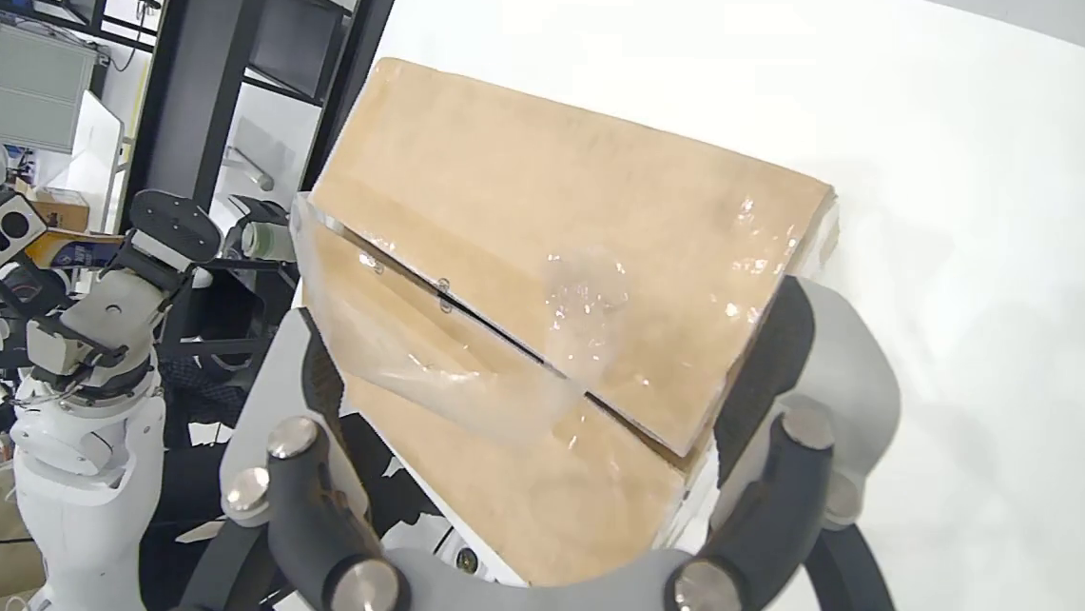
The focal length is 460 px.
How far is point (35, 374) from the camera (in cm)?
24.9
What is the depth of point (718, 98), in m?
0.356
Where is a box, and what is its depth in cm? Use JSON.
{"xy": [612, 257], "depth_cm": 21.1}
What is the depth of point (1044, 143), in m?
0.246
